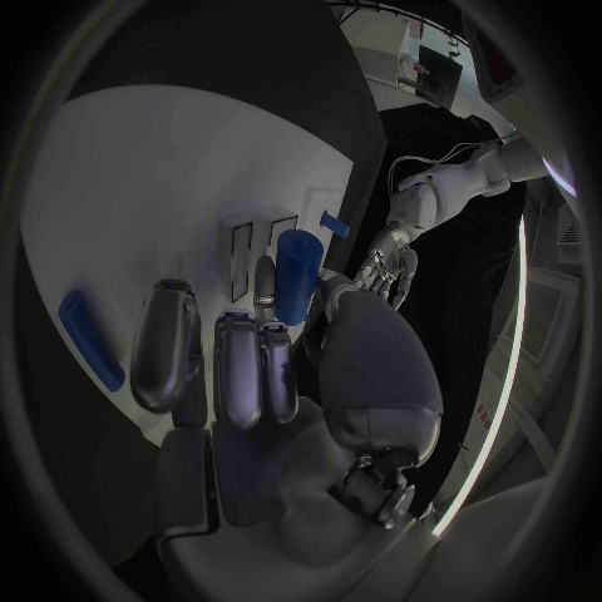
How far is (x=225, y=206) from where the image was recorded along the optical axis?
3.87 inches

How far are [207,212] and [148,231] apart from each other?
0.04 m

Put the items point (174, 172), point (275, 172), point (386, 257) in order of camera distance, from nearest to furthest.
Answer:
1. point (174, 172)
2. point (275, 172)
3. point (386, 257)

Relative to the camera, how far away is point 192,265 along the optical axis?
0.315 ft

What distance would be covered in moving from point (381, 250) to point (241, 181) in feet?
1.01

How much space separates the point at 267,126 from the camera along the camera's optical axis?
0.09 m

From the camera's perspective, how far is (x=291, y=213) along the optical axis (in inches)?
6.63

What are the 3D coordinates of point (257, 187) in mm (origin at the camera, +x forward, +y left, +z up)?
(114, 29, 68)

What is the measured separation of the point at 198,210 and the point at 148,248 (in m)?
0.03

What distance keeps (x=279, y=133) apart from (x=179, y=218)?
0.09m

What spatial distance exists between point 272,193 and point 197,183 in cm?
6.9

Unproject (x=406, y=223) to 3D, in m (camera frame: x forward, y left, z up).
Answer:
(0.310, -0.242, 0.135)

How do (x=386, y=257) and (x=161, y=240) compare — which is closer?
(x=161, y=240)

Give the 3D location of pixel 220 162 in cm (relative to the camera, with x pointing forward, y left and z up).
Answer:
(8.0, 4.4, 6.4)

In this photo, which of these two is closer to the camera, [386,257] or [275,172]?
[275,172]

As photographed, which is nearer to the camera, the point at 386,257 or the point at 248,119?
the point at 248,119

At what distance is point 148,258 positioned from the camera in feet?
0.22

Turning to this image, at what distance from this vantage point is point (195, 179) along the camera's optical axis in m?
0.07

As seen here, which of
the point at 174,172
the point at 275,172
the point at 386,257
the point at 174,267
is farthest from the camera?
the point at 386,257

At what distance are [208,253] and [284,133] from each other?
94mm

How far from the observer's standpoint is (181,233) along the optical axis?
8.0 centimetres

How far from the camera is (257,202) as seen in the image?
12.2 centimetres

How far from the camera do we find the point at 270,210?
13.8 cm
